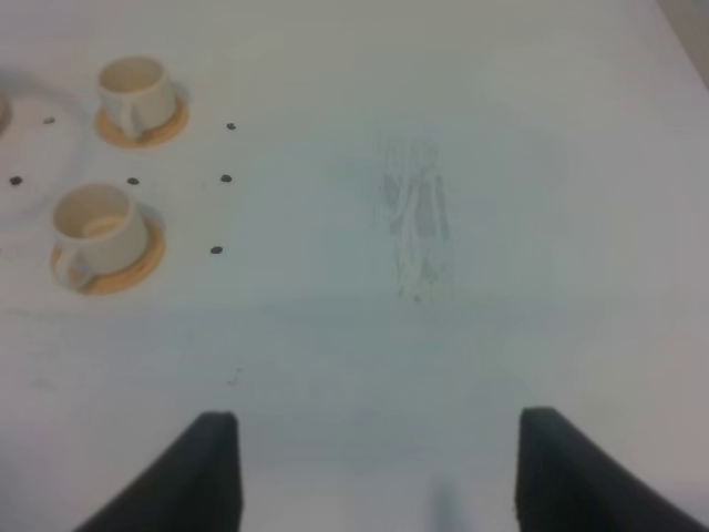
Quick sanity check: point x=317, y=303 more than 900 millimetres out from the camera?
no

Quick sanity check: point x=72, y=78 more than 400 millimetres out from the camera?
yes

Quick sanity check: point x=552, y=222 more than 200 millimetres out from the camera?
yes

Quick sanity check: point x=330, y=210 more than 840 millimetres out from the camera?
no

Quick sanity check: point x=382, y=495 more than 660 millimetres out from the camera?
no

